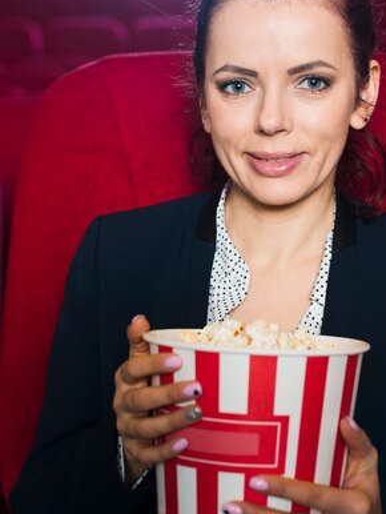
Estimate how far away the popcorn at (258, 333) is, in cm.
62.3
